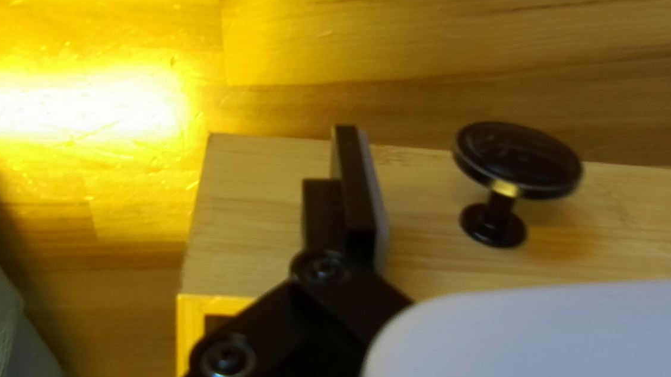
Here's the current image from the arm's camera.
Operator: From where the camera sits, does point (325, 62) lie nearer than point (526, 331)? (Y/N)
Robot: N
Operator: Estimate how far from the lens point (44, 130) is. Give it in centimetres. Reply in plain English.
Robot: From the lens, point (44, 130) is about 28.4 centimetres away.
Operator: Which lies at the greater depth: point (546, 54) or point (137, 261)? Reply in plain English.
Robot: From the camera's viewpoint, the farther of point (546, 54) and point (137, 261) is point (137, 261).
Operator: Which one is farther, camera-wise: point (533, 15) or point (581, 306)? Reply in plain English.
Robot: Of the two, point (533, 15) and point (581, 306), the farther is point (533, 15).
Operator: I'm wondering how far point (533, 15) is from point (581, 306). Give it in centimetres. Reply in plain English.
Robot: The distance of point (581, 306) from point (533, 15) is about 22.5 centimetres.
